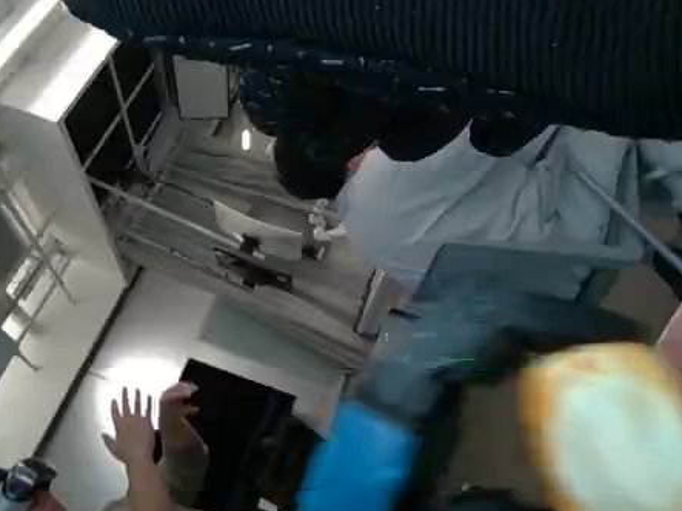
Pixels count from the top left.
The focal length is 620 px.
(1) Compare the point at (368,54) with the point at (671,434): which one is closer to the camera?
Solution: point at (368,54)
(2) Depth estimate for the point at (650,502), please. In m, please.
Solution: 0.157
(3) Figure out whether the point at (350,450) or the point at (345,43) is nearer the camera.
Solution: point at (345,43)
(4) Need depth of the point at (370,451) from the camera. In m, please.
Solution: 0.181
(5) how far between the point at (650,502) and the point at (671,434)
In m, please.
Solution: 0.017
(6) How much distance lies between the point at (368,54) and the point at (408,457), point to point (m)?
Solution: 0.118
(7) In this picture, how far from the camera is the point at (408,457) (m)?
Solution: 0.181
